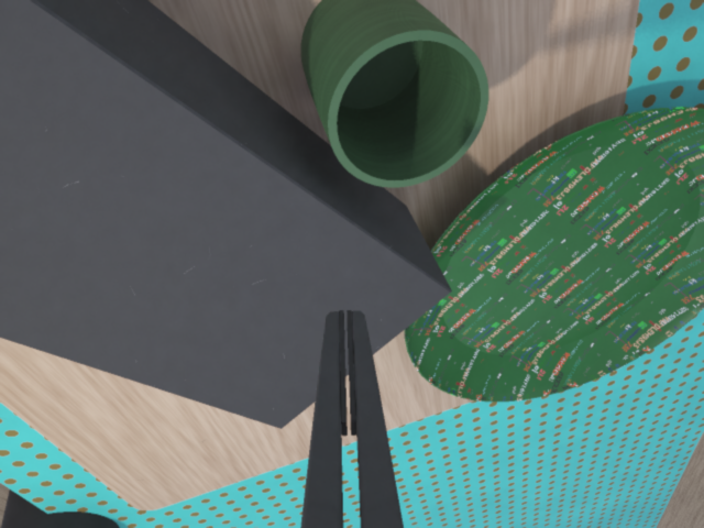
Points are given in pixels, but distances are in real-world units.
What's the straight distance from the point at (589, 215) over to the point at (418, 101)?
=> 0.159 m
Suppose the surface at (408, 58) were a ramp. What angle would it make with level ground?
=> 0 degrees
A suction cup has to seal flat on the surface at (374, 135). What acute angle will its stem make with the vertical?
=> 89 degrees
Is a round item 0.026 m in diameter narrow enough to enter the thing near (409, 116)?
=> yes
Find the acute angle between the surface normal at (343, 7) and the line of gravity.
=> 88 degrees
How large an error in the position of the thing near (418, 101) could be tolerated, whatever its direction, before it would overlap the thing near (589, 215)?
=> 0.060 m
